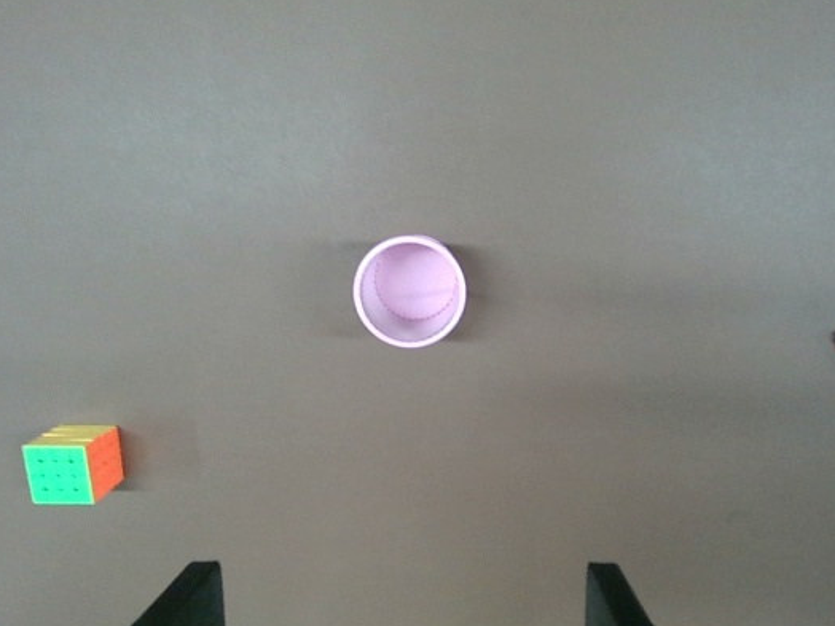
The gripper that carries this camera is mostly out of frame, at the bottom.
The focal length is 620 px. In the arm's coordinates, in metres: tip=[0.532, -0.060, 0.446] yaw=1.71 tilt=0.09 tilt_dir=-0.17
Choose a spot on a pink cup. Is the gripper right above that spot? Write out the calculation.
Pink cup: at (410, 290)
Spot straight below the gripper: (446, 351)
Gap right in the picture ≈ -0.033 m
Gap up in the picture ≈ 0.061 m
Picture right, in the arm's axes = (cos(yaw), sin(yaw)) = (cos(1.71), sin(1.71)) = (-0.139, 0.990)
Picture up, in the arm's axes = (-sin(yaw), cos(yaw)) = (-0.990, -0.139)
Move = gap right · picture right + gap up · picture up = -0.033 · (-0.139, 0.990) + 0.061 · (-0.990, -0.139) = (-0.056, -0.041) m
Goal = tip + move = (0.532, -0.060) + (-0.056, -0.041) = (0.476, -0.101) m
Distance to move = √((-0.056)² + (-0.041)²) = 0.069 m
Lined up (within 0.02 m)? 0.069 ≥ 0.02, so no
